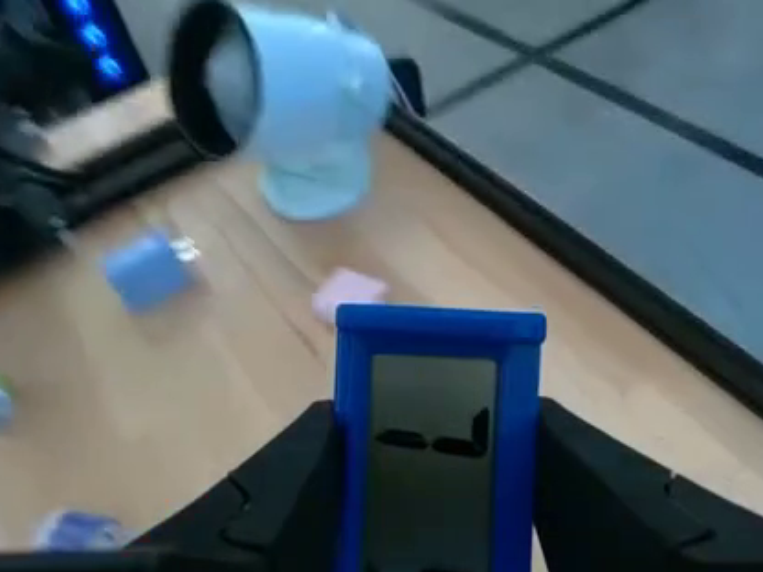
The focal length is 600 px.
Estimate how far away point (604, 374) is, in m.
0.395
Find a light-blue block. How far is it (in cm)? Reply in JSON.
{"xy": [147, 272], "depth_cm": 46.5}
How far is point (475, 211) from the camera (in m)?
0.503
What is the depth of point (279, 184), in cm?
54.3
